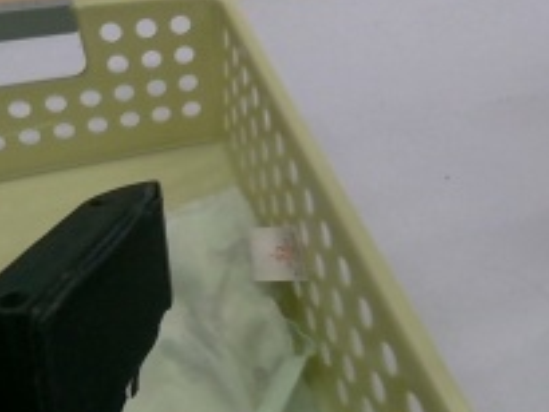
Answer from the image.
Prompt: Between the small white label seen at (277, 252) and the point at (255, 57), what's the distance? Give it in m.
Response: 0.076

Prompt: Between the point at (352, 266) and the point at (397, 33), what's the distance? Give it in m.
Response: 0.270

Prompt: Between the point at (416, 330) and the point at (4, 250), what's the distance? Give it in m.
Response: 0.193

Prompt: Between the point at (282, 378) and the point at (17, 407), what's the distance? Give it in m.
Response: 0.148

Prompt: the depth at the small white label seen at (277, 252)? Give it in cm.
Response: 22.2

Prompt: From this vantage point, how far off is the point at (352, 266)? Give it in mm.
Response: 168

